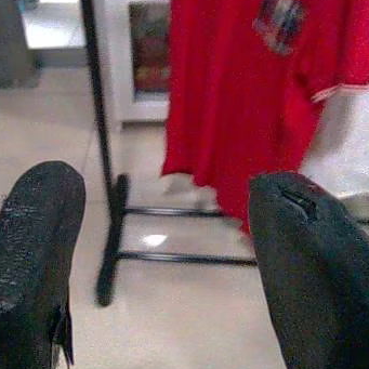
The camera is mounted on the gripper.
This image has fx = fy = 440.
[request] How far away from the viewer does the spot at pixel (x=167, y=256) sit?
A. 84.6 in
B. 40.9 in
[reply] B.
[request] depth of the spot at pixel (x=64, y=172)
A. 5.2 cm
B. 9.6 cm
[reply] B.
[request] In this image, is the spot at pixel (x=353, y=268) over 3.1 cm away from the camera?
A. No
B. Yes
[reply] B.
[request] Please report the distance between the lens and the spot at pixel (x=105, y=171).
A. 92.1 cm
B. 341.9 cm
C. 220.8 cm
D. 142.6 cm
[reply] A.
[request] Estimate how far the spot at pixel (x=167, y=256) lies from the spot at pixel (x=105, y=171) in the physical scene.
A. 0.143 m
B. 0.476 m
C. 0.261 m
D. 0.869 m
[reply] C.
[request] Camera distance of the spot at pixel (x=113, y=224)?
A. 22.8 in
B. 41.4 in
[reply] B.
